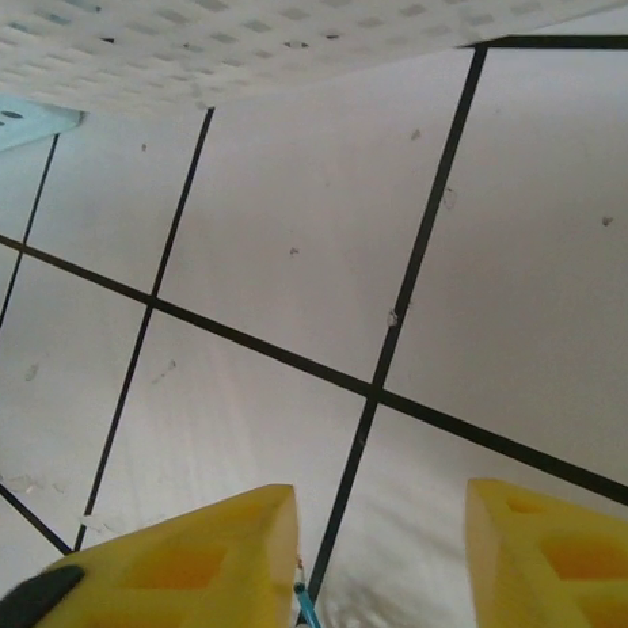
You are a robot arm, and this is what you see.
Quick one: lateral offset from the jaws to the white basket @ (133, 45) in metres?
Left: 0.058 m
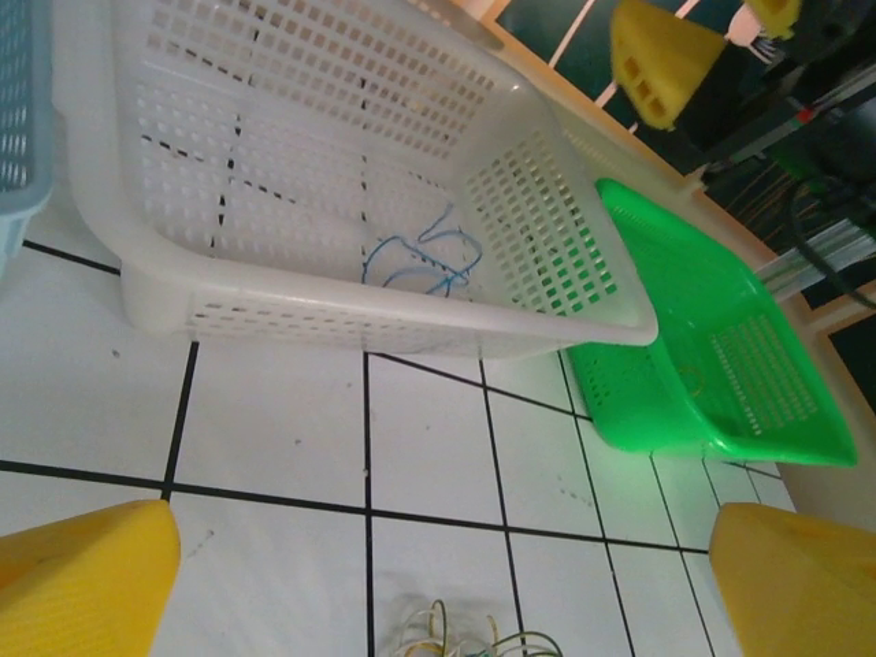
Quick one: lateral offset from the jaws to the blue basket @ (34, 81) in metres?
Left: 0.142 m
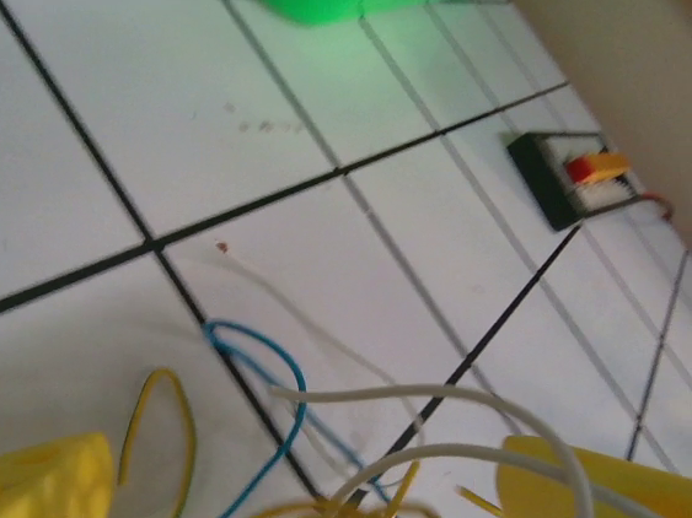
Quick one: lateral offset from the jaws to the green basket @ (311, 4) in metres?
Right: 0.005 m
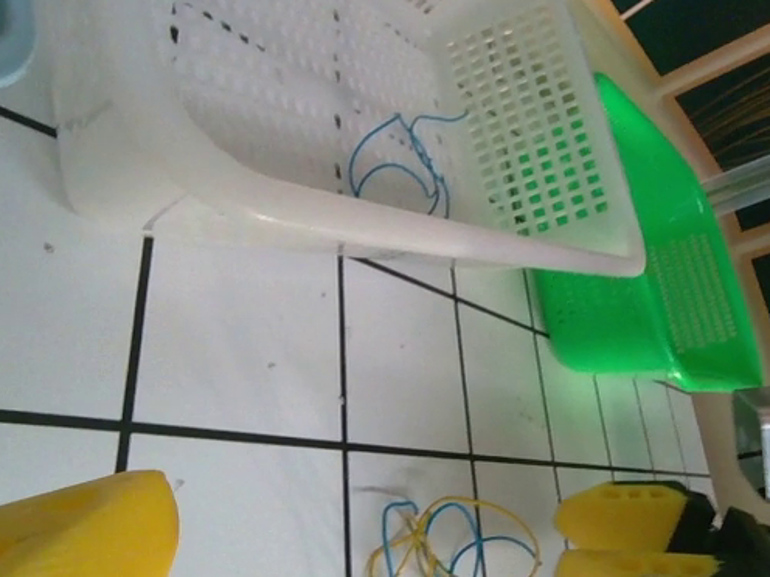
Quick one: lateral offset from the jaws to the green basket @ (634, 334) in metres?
Right: 0.112 m
